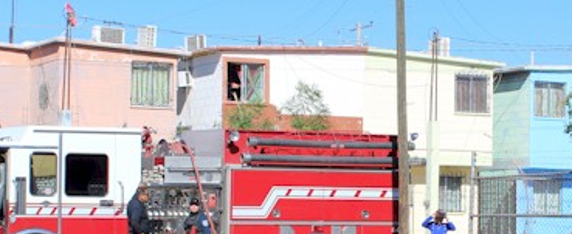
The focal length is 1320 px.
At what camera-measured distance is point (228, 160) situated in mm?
18960

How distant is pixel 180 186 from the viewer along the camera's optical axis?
61.8 ft

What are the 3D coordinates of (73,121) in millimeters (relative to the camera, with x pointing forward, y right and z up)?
(37479, -5894, -138)

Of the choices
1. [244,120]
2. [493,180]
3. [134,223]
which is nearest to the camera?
[134,223]

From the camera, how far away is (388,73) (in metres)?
40.7

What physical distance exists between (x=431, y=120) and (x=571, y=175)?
18573 millimetres

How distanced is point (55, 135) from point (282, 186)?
3.31 meters

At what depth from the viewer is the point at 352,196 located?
19.6 metres

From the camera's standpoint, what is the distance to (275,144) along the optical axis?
19.2 metres

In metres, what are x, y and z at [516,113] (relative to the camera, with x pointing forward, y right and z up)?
(42.31, 7.45, 0.11)

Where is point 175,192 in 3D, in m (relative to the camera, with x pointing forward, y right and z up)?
(18.91, -1.55, -1.08)

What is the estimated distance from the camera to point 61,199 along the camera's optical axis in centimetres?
1799

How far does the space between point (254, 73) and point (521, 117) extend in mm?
8842

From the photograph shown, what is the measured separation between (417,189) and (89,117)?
9.90 m

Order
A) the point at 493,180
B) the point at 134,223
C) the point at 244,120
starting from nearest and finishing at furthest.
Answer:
the point at 134,223, the point at 493,180, the point at 244,120

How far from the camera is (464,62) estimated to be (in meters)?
41.6

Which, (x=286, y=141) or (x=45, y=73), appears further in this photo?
(x=45, y=73)

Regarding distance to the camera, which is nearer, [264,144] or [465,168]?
[264,144]

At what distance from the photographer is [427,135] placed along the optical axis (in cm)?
3839

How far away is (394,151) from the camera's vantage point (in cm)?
2021

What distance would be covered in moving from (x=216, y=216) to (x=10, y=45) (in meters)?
23.1

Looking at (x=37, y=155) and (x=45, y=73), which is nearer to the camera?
(x=37, y=155)

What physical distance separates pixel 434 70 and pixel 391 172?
67.0ft
